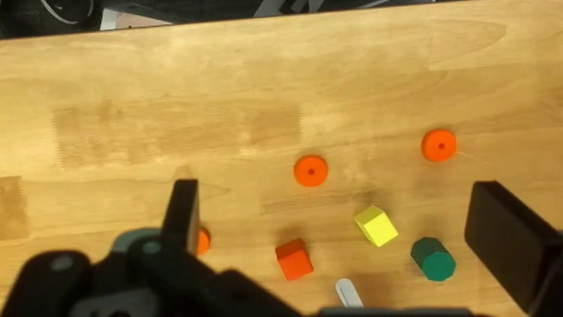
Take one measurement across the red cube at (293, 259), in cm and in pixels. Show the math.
Physical span: about 4.2 cm
Endpoints: (287, 242), (300, 278)
Span in pixels = sqrt((300 - 287)^2 + (278 - 242)^2) = 38 px
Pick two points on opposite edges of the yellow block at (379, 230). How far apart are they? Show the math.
Physical span: about 4.4 cm
Endpoints: (365, 209), (387, 242)
Span in pixels = sqrt((387 - 365)^2 + (242 - 209)^2) = 40 px
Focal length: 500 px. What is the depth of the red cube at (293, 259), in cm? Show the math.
Depth = focal length * physical span / span in pixels = 500 * 4.2 / 38 = 55.3 cm
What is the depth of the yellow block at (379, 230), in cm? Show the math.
Depth = focal length * physical span / span in pixels = 500 * 4.4 / 40 = 55.0 cm
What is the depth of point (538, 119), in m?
0.570
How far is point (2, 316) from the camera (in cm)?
9.2
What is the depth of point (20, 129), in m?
0.546
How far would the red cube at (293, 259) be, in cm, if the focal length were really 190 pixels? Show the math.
Depth = focal length * physical span / span in pixels = 190 * 4.2 / 38 = 21.0 cm
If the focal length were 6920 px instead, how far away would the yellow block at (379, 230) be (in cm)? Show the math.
Depth = focal length * physical span / span in pixels = 6920 * 4.4 / 40 = 761.2 cm
